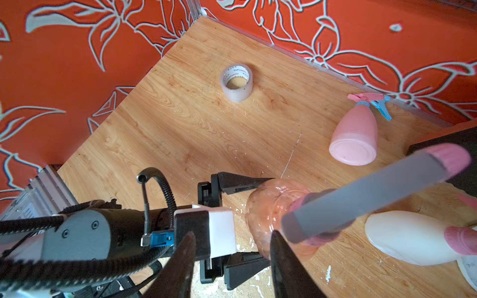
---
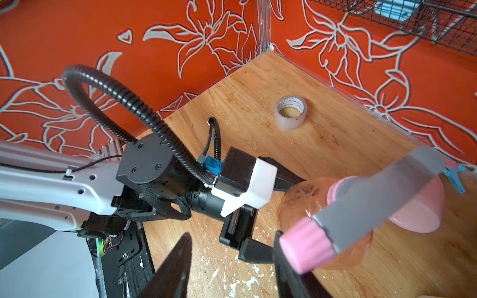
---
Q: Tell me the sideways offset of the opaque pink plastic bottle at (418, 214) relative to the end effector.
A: 334 mm right
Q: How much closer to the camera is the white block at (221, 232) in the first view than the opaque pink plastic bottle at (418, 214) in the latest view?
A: 168 mm
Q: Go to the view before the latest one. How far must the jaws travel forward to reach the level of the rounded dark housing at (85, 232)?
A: 36 mm
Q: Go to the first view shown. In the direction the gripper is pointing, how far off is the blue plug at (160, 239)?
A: 25 mm
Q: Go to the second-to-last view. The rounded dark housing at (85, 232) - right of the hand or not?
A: No
